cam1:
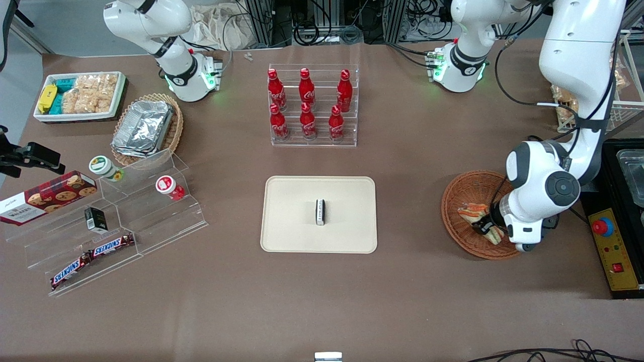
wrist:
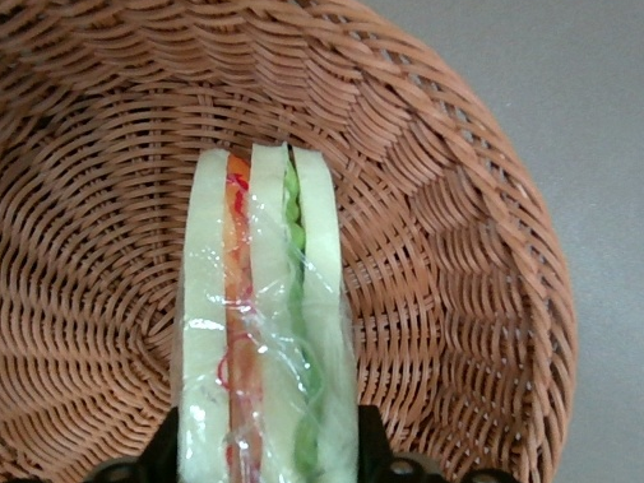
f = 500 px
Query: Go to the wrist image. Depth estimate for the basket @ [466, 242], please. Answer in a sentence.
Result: The basket @ [466, 242] appears at a camera distance of 7.1 inches.
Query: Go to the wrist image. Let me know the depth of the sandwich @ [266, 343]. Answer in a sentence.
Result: Measured from the camera, the sandwich @ [266, 343] is 5.4 inches away.
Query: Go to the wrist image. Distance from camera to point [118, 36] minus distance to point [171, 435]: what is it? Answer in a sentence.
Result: The distance from the camera to point [118, 36] exceeds that to point [171, 435] by 1.3 inches.
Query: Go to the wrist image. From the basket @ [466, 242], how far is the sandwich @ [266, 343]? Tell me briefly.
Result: Straight-line distance, the basket @ [466, 242] to the sandwich @ [266, 343]: 3.4 inches.
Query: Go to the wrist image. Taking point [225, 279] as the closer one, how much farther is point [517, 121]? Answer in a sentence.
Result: The camera's distance to point [517, 121] is greater than its distance to point [225, 279] by 2.3 inches.
